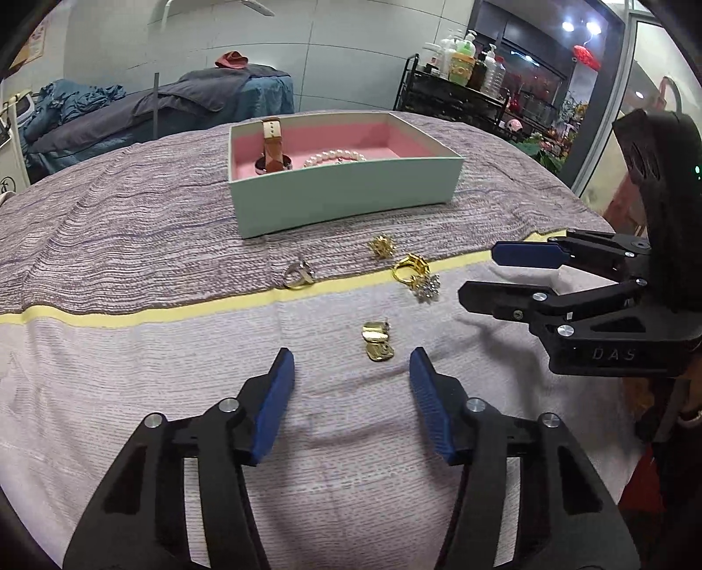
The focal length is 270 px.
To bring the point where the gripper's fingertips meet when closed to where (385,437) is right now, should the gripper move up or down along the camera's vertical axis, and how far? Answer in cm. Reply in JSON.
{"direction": "down", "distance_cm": 3.3}

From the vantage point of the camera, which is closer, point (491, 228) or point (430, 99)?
point (491, 228)

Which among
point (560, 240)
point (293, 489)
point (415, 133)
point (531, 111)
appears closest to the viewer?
point (293, 489)

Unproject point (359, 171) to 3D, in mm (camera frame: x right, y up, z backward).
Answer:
(7, 82, -186)

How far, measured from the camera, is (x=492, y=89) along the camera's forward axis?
0.672m

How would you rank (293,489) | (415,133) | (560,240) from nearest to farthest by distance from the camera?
(293,489), (560,240), (415,133)

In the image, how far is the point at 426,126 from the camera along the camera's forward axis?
0.428 meters

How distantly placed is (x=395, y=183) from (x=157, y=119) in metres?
0.767

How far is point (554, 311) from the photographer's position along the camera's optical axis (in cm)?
9.0

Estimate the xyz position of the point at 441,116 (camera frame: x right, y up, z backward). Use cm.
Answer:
(31.4, 57.1, -76.1)

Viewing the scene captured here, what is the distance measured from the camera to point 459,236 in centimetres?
21.2

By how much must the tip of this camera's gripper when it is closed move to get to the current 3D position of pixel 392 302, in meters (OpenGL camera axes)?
(0.026, 0.023, -0.030)

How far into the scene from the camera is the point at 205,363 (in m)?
0.122

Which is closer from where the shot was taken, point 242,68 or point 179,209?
point 179,209

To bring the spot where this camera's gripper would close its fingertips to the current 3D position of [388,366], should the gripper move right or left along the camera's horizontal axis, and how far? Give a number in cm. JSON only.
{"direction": "right", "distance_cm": 1.9}

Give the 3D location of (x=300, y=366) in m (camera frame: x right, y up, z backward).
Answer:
(-0.024, -0.041, -0.128)

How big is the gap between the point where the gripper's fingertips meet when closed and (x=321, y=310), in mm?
34

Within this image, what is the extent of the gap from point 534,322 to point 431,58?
104.5 centimetres

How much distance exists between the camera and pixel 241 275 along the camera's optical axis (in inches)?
6.61

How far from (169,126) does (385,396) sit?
0.929 meters

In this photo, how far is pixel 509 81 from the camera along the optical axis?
9.467ft

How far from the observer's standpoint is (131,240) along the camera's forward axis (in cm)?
17.5

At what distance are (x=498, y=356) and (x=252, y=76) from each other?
3.372 feet

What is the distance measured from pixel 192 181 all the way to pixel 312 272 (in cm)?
19.4

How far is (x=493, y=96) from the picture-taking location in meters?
0.680

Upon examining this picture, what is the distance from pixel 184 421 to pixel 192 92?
2.964ft
